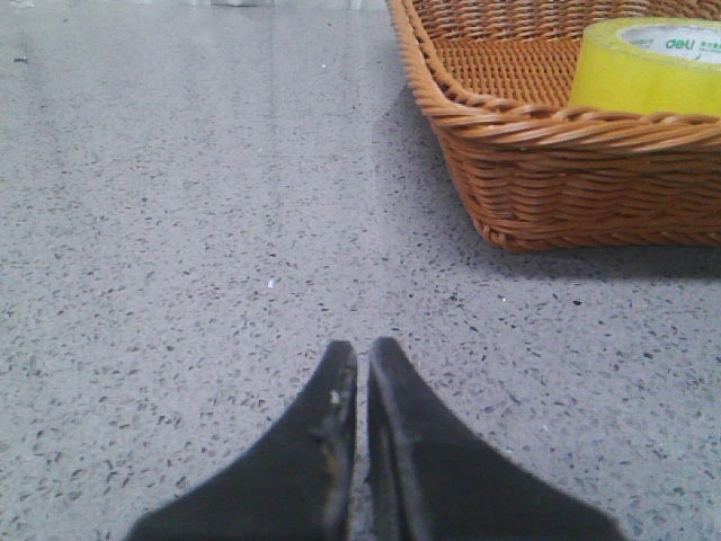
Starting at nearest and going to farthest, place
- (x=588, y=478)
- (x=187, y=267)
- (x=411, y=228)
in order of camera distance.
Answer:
(x=588, y=478) < (x=187, y=267) < (x=411, y=228)

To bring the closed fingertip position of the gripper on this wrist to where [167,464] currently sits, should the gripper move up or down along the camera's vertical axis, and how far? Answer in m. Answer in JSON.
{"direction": "down", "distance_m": 0.025}

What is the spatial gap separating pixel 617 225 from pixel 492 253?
0.156 feet

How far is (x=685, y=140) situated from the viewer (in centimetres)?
16.8

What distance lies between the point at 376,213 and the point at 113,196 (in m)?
0.124

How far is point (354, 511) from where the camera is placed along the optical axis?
14.1cm

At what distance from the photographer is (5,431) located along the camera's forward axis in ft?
0.513

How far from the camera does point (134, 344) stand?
0.184m

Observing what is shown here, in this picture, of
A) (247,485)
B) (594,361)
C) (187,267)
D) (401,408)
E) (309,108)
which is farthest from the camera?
(309,108)

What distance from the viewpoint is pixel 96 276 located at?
0.213 meters

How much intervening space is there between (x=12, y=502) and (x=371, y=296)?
0.398ft

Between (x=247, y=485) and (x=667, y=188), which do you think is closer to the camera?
(x=247, y=485)

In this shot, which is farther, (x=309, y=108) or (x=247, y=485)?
(x=309, y=108)

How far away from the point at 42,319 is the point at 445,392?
13.9 centimetres

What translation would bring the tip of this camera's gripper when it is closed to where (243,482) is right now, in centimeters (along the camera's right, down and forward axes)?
(-1.3, -0.7, -5.5)

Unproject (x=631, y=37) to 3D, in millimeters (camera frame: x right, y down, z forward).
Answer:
(139, -108, 289)

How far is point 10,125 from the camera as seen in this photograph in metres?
0.326

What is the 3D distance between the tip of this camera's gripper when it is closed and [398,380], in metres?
0.027

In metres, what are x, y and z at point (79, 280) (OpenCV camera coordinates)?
(-0.106, 0.012, 0.211)

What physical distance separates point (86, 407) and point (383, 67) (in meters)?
0.341

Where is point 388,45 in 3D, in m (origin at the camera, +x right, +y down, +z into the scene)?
(0.023, -0.174, 0.479)

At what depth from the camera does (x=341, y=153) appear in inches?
11.98

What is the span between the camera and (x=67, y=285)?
0.209m

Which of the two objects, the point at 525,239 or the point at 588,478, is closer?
the point at 588,478

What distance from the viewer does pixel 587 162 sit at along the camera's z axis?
0.589 feet

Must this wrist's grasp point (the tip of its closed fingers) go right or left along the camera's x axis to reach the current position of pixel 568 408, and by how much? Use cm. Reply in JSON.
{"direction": "right", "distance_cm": 6.2}

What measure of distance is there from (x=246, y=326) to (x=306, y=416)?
0.117m
